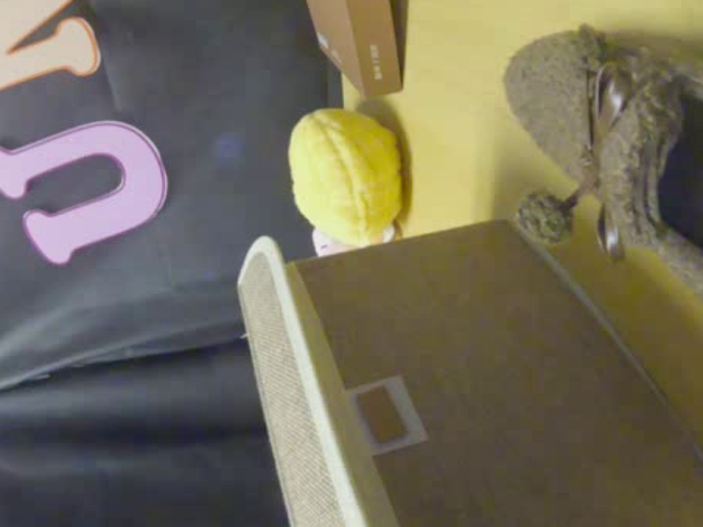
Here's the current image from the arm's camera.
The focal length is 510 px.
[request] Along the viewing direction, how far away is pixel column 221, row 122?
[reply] ~888 mm
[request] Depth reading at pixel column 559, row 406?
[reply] ~208 mm
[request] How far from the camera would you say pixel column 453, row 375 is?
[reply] ~225 mm
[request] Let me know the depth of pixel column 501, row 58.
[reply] ~311 mm
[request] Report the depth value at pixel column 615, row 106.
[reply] ~122 mm
